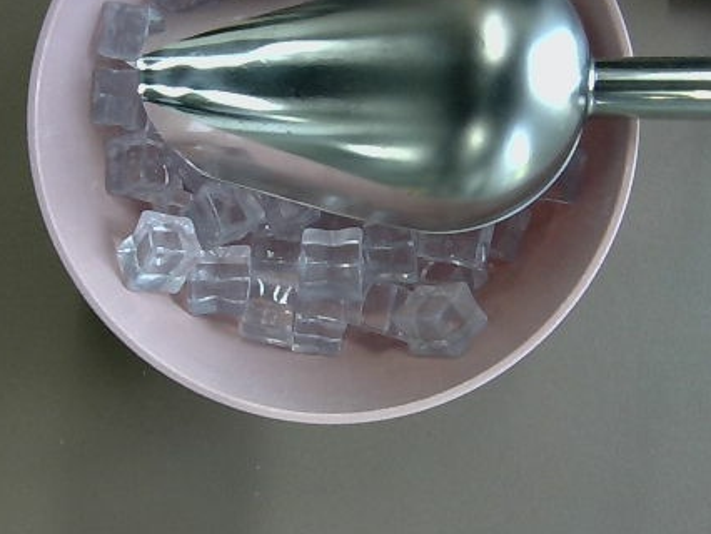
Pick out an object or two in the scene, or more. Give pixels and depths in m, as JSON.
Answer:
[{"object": "metal scoop", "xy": [384, 82], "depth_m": 0.238}, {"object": "pink bowl", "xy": [85, 289], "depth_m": 0.249}]

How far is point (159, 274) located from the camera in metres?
0.281

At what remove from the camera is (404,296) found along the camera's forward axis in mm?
291

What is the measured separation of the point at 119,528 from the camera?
1.139ft

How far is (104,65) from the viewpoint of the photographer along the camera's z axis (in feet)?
0.914

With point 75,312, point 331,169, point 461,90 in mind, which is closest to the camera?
point 461,90

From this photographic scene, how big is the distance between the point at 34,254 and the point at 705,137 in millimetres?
307

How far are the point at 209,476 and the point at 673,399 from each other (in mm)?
211

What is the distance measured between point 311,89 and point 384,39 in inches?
1.08

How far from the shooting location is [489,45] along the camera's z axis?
0.755 feet

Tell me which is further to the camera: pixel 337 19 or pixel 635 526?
pixel 635 526

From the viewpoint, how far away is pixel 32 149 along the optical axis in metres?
0.248

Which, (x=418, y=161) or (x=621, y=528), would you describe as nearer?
(x=418, y=161)

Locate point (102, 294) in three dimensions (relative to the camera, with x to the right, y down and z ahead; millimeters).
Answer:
(-85, 9, 255)

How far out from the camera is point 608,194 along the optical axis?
262 millimetres

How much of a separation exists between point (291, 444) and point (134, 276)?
12.0 centimetres

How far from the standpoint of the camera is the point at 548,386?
354 millimetres

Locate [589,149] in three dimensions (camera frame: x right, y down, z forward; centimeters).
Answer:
(8.1, -4.1, 27.5)
